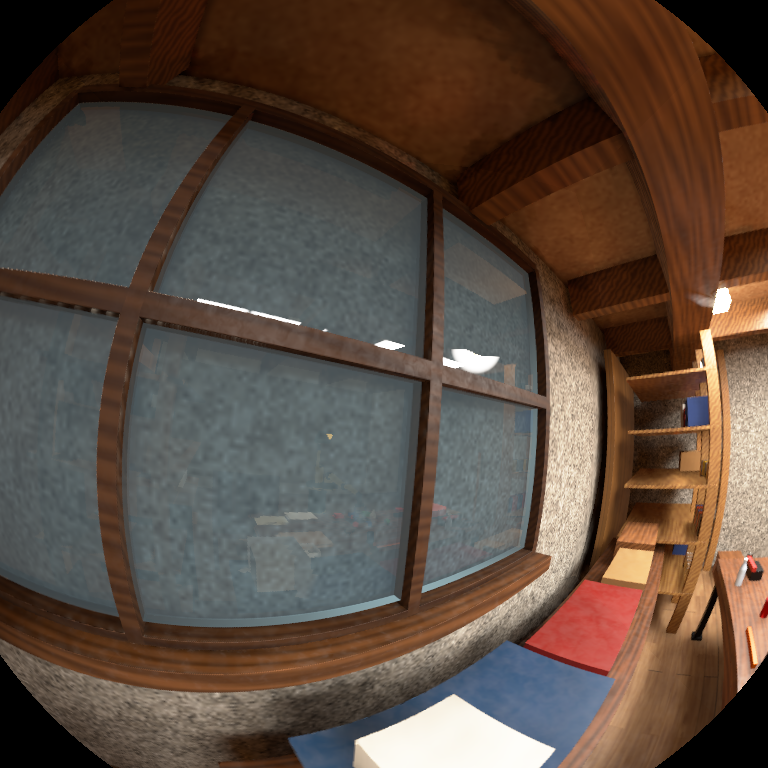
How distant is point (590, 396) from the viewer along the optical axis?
209.3 centimetres

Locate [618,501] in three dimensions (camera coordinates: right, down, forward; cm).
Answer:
(261.4, 131.0, 219.9)

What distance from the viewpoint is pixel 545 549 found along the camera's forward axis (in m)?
1.441

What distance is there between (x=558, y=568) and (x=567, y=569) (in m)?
0.308

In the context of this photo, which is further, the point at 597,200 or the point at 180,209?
the point at 597,200

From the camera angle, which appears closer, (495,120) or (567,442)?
(495,120)

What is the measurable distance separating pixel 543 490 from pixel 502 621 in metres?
0.883

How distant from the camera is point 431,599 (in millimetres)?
763

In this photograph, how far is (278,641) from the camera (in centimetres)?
47.3

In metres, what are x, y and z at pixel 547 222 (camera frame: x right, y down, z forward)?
(1.031, -1.018, 1.376)

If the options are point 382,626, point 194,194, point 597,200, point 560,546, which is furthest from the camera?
point 560,546

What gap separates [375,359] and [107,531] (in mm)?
768

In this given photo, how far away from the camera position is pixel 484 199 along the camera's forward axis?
1.011 meters

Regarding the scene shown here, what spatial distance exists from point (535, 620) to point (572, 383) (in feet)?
6.187

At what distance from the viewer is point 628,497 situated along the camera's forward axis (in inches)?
108.12

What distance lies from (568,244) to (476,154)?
0.979m

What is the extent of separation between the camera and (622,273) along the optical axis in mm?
1502

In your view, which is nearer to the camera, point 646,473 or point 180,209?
point 180,209

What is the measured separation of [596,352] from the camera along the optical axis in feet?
7.862

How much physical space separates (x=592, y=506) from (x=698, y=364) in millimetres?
1946

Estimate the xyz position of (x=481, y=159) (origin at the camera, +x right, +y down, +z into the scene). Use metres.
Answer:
(0.485, -1.116, 1.039)

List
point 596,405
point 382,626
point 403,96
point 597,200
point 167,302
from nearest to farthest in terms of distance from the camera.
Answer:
point 167,302
point 382,626
point 403,96
point 597,200
point 596,405

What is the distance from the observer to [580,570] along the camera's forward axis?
6.498 ft
